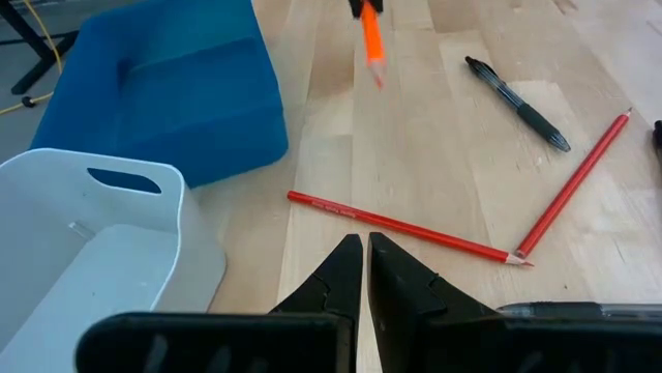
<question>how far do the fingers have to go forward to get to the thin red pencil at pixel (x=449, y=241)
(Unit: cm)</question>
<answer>10</answer>
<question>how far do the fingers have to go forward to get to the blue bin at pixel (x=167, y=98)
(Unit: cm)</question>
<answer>29</answer>
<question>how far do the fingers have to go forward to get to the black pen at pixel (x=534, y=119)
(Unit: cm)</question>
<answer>18</answer>
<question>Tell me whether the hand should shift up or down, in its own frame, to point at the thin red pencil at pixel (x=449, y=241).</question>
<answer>down</answer>
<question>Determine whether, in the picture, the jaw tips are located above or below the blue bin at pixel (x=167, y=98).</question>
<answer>below</answer>
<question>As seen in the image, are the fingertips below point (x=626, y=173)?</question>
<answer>yes</answer>
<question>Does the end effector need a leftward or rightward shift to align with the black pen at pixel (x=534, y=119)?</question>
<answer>right</answer>
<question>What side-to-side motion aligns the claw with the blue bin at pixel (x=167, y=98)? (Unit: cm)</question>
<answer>left: 20</answer>
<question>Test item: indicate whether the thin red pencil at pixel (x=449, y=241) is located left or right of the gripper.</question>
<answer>right</answer>
